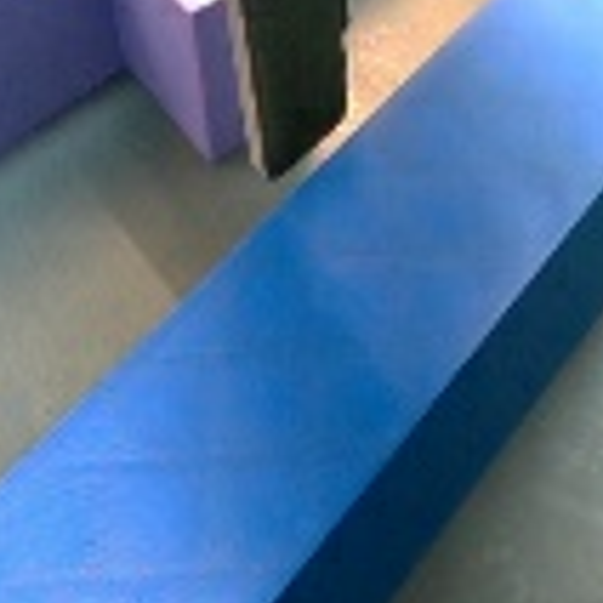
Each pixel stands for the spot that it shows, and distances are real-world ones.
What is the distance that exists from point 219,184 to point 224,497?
0.297ft

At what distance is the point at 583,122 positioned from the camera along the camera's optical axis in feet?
0.503

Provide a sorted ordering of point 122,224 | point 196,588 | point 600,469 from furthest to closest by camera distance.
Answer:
point 122,224 > point 600,469 > point 196,588

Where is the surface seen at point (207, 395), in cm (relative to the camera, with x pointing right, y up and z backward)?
(-1.3, -1.0, -12.9)

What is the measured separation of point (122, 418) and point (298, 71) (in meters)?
0.066

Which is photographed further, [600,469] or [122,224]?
[122,224]

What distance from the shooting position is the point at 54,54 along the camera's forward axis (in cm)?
20.8

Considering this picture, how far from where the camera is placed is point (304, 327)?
0.135 meters

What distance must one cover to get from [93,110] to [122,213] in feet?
0.085

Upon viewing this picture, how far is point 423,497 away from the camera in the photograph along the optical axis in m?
0.140

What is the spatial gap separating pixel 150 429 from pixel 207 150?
0.281ft

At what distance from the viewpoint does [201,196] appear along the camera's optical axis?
201 millimetres

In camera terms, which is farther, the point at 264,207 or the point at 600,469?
the point at 264,207

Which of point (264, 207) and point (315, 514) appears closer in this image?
point (315, 514)

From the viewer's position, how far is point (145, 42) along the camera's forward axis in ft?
0.678

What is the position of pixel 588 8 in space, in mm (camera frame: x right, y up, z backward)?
(54, 41, -168)

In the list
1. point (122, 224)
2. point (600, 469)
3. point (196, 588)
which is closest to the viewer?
point (196, 588)

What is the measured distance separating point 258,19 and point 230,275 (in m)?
0.041

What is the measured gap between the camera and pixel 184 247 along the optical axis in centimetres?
19.4

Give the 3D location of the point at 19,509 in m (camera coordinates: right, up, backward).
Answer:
(-0.037, -0.021, -0.122)

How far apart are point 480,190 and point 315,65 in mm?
42

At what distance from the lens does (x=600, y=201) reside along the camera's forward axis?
0.147 m

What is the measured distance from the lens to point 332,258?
5.54 inches
